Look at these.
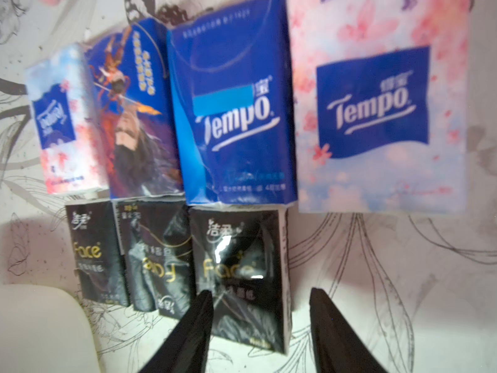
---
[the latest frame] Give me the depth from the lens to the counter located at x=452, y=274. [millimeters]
around 84 mm
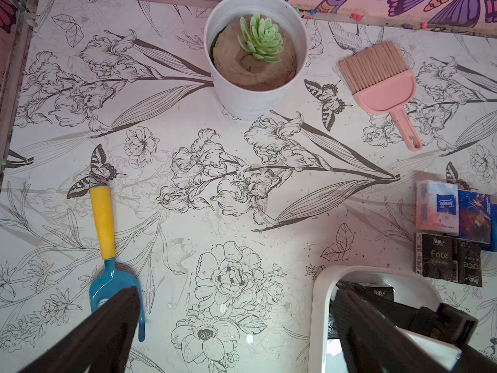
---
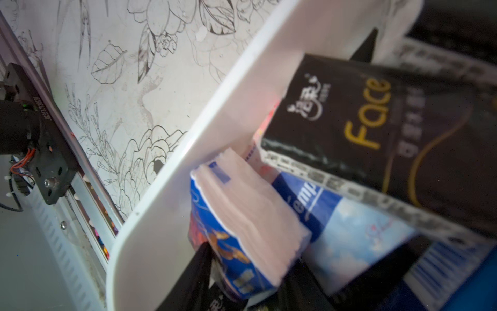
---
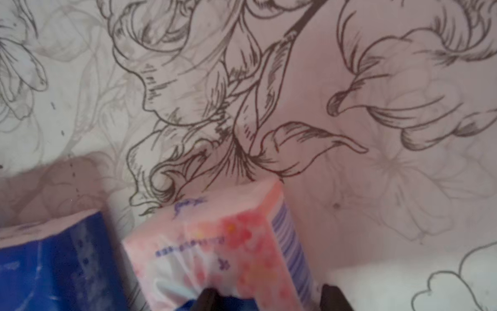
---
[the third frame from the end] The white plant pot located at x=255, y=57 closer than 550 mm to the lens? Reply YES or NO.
YES
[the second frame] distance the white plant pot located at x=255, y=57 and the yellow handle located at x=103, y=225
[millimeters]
around 304 mm
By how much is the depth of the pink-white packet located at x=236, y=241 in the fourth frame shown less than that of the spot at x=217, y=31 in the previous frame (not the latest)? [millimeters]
53 mm
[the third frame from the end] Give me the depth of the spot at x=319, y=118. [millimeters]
around 376 mm
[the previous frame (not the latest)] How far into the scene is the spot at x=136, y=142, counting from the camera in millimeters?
around 173 mm
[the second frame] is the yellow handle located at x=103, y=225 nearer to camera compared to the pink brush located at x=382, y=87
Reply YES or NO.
YES
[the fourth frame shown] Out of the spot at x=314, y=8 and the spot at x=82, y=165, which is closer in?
the spot at x=314, y=8
